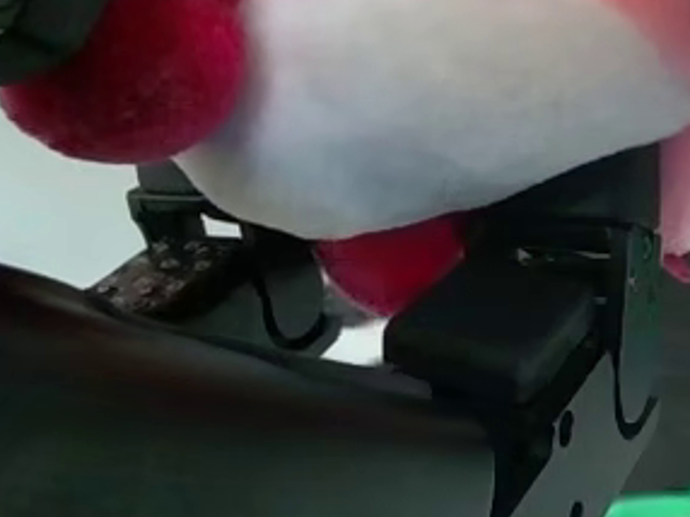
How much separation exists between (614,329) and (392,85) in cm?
4.5

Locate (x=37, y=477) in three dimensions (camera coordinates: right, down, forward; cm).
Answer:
(-1.7, 1.3, 6.0)

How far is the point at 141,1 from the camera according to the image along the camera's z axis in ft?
0.269

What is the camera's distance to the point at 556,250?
11.7cm

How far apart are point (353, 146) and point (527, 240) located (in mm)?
33

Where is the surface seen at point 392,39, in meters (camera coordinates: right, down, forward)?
(0.004, -0.020, 0.087)

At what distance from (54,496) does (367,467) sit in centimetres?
2.5

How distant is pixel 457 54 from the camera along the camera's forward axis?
0.283 feet

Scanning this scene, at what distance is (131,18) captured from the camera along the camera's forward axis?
82 mm

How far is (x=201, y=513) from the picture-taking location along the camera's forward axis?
0.067 metres

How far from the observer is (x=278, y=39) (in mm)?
90

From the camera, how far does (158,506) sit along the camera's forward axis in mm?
65

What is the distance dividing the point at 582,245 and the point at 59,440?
0.073 meters

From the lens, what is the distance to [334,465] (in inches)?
2.94

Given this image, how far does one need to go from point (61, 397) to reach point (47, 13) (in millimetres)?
30

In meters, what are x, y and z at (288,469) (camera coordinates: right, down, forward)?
(-0.004, 0.015, 0.072)

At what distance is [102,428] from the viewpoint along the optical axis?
63 mm
